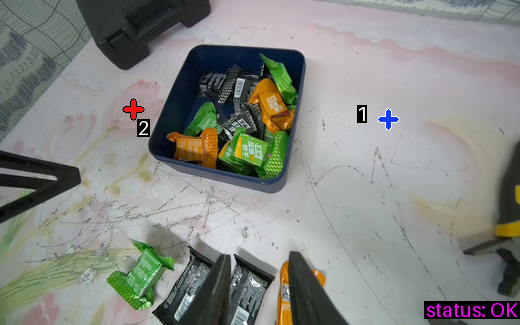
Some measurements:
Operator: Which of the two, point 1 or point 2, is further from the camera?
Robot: Point 2.
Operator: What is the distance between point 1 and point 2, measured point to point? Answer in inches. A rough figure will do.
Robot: Looks like 17 inches.
